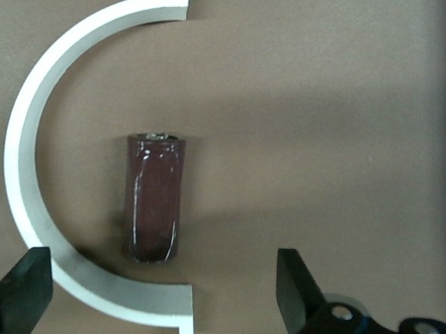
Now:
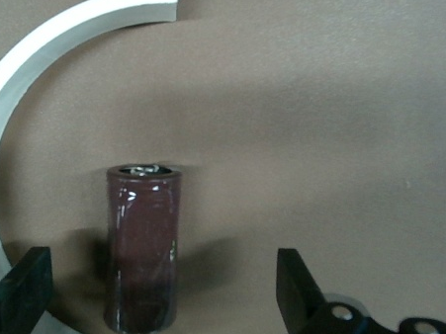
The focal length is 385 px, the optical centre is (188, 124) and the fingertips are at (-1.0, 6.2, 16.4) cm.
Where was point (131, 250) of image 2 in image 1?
[144, 196]
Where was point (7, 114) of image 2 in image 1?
[50, 89]
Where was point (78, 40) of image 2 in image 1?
[107, 33]
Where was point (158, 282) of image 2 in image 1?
[165, 223]
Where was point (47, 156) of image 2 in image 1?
[80, 124]
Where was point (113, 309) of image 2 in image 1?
[128, 242]
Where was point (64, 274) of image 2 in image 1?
[90, 219]
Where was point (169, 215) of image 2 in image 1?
[176, 171]
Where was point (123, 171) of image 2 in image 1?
[140, 136]
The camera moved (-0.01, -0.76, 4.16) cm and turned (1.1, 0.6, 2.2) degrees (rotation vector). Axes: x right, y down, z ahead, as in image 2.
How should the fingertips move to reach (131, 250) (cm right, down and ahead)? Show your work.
Same point in image 1: (144, 196)
Lens distortion: small
Without the rotation = (144, 196) rotated by (-1.1, -0.6, -2.2) degrees = (143, 205)
Disparity in y = 205 - 250 = -45 px
Pixels from centre = 205 - 124 = 81 px
Depth = (focal length × move down - pixels from centre × move ahead) / disparity = (385 × (-0.76) - 81 × 4.16) / (-45) = (-292.6 - 336.96) / (-45) = -629.56 / (-45) = 14.0 cm
Right of the camera = (x - centre x) × depth / focal length = (131 - 188) × 14.0 / 385 = -2.1 cm
Down from the camera = (y - centre y) × depth / focal length = (250 - 124) × 14.0 / 385 = 4.6 cm
From the fingertips = (right, down, depth) - fingertips = (-2.1, 4.6, 14.0) - (-1.0, 6.2, 16.4) = (-1.1, -1.6, -2.4) cm
Would the fingertips close on that exact spot? no
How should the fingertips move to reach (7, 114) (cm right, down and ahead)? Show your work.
Same point in image 1: (50, 89)
Lens distortion: small
Without the rotation = (50, 89) rotated by (-1.1, -0.6, -2.2) degrees = (45, 102)
Disparity in x = 45 - 7 = 38 px
Pixels from centre = 45 - 188 = -143 px
Depth = (focal length × move right - pixels from centre × move ahead) / disparity = (385 × (-0.01) - (-143) × 4.16) / 38 = (-3.85 - (-594.88)) / 38 = 591.03 / 38 = 15.6 cm
Right of the camera = (x - centre x) × depth / focal length = (7 - 188) × 15.6 / 385 = -7.3 cm
Down from the camera = (y - centre y) × depth / focal length = (114 - 124) × 15.6 / 385 = -0.4 cm
From the fingertips = (right, down, depth) - fingertips = (-7.3, -0.4, 15.6) - (-1.0, 6.2, 16.4) = (-6.3, -6.6, -0.8) cm
Would the fingertips close on that exact spot? no
